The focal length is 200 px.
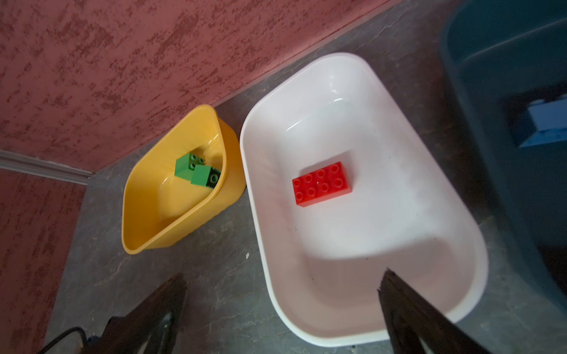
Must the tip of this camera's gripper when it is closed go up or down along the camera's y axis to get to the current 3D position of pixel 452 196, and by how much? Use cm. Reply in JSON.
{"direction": "up", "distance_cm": 3.5}

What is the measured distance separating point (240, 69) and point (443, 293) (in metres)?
0.406

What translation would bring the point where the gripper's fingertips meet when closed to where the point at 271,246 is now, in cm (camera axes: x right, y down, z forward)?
(-0.8, 2.2, 11.1)

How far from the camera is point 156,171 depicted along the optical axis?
0.402 meters

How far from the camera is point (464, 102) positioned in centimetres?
14.4

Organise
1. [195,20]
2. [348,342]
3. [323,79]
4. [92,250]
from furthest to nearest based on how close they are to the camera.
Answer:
[92,250], [195,20], [323,79], [348,342]

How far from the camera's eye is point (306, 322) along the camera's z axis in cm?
16.9

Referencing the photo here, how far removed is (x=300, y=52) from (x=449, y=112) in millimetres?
248

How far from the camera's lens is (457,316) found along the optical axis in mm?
119

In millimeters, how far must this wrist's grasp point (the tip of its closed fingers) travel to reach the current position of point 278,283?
105

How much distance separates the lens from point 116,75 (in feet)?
1.201

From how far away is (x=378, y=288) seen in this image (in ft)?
0.629

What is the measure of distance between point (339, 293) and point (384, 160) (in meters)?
0.143

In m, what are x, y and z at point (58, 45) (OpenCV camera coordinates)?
(-0.345, -0.184, 0.309)

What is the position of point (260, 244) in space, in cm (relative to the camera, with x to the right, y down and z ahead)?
(-2.0, 6.8, 19.9)

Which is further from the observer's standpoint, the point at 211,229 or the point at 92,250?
the point at 92,250

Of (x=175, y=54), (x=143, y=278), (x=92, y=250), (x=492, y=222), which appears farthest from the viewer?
(x=92, y=250)

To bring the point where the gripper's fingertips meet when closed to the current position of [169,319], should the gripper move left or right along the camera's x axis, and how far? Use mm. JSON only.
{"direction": "left", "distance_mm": 45}

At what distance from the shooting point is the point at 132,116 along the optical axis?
468mm

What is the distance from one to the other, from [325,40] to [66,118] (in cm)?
58.2

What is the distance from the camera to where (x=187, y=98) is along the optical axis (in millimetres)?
437

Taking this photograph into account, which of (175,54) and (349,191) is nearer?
(349,191)

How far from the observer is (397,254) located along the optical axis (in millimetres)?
192

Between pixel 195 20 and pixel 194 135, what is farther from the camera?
pixel 194 135

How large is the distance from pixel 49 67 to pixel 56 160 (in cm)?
41.5

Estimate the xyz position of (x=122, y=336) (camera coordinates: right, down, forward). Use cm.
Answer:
(-4.9, 4.8, 6.2)

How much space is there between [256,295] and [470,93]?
31.8 centimetres
